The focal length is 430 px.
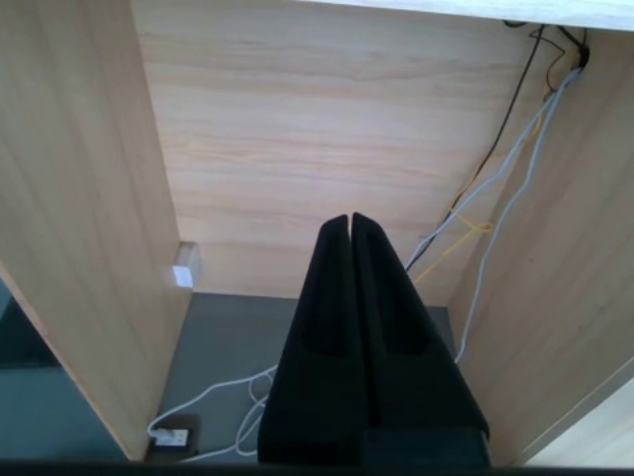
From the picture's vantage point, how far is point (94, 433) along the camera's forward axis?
38.88 inches

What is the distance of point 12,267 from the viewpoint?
0.494 meters

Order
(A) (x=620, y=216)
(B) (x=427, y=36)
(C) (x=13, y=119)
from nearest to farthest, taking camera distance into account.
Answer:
1. (C) (x=13, y=119)
2. (A) (x=620, y=216)
3. (B) (x=427, y=36)

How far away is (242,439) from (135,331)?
0.375m

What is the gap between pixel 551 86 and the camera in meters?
0.776

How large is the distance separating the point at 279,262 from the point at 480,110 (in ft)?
1.969

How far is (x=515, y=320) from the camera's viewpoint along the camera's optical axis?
88.0 cm

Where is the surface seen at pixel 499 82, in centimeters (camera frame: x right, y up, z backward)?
(33.1, 27.8, -80.8)

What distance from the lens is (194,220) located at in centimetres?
106.5

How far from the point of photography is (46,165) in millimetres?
543

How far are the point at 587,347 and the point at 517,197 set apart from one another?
33.4 cm

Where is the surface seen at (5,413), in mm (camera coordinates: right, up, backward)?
(-696, -393, -1006)

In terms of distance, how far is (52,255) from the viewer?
0.566 metres

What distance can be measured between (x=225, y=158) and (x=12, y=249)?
19.64 inches

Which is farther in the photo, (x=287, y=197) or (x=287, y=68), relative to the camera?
(x=287, y=197)

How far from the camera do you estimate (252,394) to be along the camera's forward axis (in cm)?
107.8

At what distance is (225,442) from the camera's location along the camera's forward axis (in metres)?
1.007

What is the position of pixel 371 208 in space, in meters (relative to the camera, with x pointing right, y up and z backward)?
(0.129, 0.066, -1.031)

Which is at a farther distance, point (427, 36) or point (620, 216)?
point (427, 36)

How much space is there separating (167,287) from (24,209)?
53.8cm

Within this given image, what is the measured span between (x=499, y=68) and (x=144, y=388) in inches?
36.55

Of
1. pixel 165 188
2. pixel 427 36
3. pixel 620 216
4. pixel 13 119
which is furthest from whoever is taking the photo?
pixel 165 188

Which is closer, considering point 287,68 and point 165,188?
point 287,68
